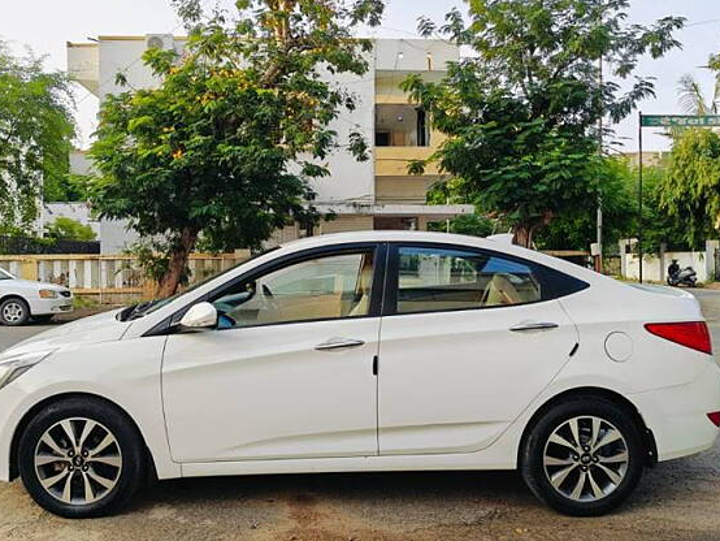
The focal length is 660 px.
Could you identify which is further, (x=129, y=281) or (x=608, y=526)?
(x=129, y=281)

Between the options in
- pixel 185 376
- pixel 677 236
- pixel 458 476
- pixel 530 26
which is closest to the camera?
pixel 185 376

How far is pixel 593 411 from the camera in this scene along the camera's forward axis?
385 centimetres

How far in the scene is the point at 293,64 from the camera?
14944 mm

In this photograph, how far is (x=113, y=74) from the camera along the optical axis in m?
22.3

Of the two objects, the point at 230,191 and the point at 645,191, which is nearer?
the point at 230,191

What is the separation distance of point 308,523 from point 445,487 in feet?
3.37

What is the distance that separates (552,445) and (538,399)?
28cm

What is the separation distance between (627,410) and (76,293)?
1704cm

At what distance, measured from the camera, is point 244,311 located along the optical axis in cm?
392

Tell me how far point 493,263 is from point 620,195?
1162 inches

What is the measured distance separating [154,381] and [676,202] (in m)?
32.2

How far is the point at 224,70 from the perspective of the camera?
48.1 feet

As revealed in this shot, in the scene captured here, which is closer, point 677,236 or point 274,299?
point 274,299

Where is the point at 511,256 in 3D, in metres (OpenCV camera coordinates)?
(0.93, -0.08, 4.11)

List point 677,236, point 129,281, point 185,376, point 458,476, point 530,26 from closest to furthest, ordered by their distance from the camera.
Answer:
point 185,376 → point 458,476 → point 530,26 → point 129,281 → point 677,236

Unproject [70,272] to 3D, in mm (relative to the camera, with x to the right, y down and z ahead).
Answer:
(-8021, 54, 18212)

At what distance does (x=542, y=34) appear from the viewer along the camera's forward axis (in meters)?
13.9

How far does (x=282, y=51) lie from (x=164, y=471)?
41.7 ft

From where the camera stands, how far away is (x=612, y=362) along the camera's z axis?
3871 millimetres

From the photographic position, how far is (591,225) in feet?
118

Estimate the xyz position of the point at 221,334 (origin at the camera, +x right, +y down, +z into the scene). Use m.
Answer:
(-0.79, 0.37, 3.79)

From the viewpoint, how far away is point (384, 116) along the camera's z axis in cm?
2715
